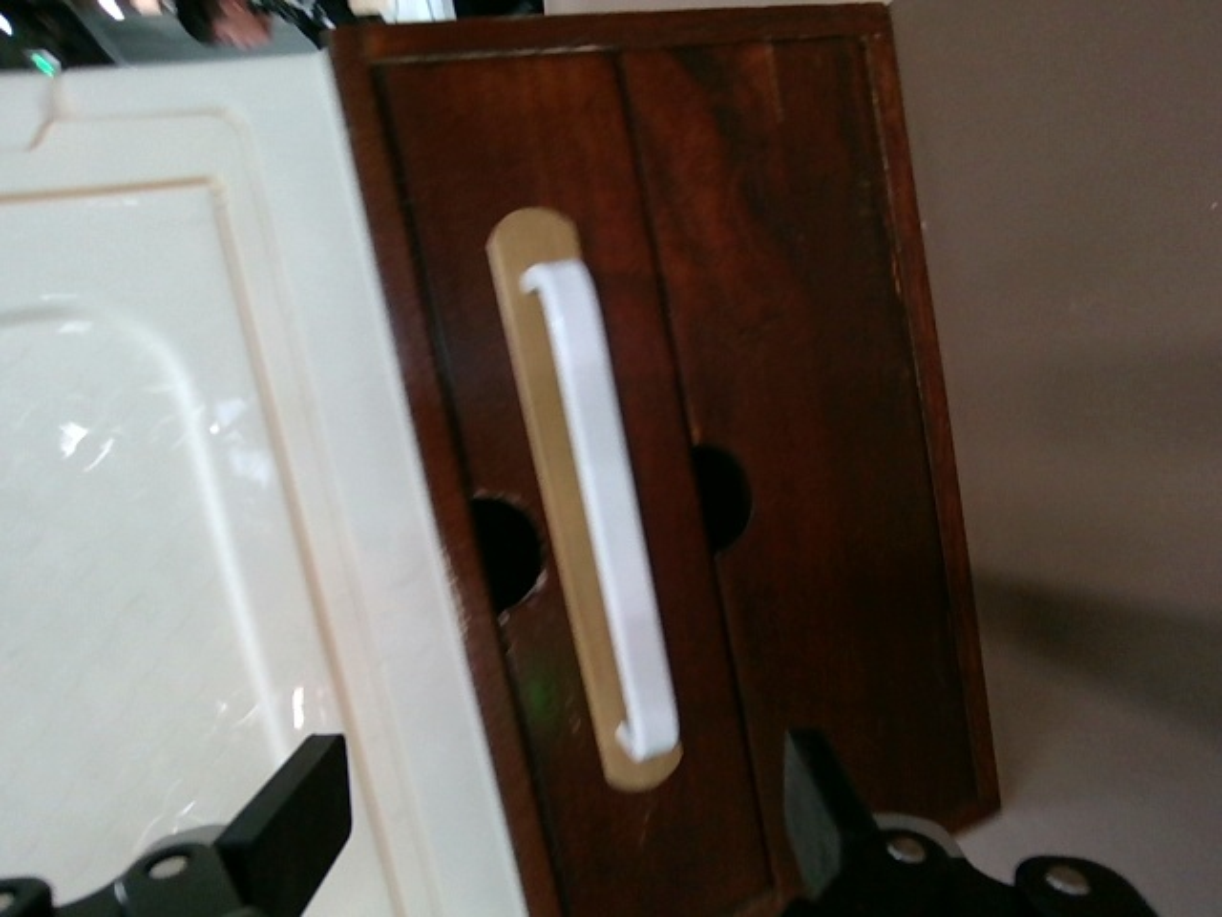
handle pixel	(608, 537)
